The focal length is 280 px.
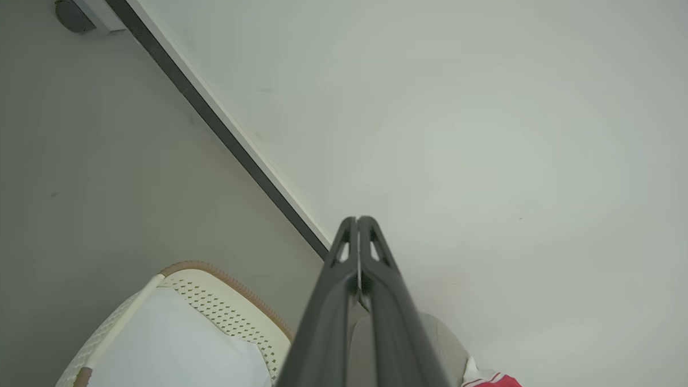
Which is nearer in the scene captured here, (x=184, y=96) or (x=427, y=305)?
(x=184, y=96)

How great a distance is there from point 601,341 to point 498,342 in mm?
367

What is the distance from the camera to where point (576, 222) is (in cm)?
70.1

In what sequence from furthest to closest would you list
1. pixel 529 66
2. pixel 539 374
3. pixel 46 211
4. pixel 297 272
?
pixel 539 374 → pixel 297 272 → pixel 529 66 → pixel 46 211

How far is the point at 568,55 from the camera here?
0.520m

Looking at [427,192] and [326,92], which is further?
[427,192]

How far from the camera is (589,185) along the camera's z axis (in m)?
0.643

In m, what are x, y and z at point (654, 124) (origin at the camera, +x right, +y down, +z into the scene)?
(0.673, -0.152, 0.549)

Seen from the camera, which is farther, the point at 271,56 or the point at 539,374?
the point at 539,374

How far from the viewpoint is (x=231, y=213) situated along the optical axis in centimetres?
67.5

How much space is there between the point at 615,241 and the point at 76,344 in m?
1.167

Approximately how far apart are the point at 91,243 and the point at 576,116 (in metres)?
0.934

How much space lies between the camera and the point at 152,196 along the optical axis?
20.78 inches

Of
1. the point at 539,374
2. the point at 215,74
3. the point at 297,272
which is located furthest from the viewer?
the point at 539,374

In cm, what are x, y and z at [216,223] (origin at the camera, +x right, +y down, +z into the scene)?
(-28.7, 6.8, 62.8)

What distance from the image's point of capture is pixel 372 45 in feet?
1.866

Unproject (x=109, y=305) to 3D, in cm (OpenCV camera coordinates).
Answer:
(-35.0, 16.8, 40.2)

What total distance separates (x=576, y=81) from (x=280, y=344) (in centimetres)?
77.2

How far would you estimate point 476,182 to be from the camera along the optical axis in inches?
27.10

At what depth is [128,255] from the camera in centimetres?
45.2

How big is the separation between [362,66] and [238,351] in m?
0.608

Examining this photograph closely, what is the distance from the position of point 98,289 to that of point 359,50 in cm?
61.6

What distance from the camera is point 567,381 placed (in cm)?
108.7
